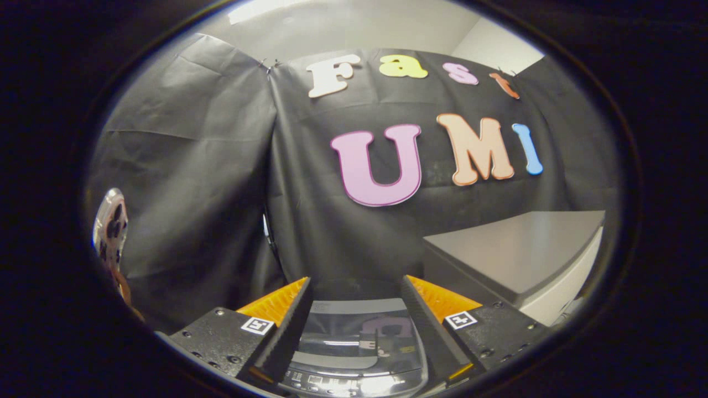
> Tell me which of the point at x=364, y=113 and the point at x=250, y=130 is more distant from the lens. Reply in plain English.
The point at x=364, y=113 is farther.
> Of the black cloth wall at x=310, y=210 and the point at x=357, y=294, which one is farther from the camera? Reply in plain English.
Probably the black cloth wall at x=310, y=210.
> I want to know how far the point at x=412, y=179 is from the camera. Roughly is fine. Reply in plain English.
54 cm, roughly.
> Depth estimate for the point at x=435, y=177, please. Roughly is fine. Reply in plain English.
54 cm from the camera.
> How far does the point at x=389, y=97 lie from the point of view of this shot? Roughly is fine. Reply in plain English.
Depth: 55 cm.
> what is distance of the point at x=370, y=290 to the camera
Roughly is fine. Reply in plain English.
Estimated at 50 cm.
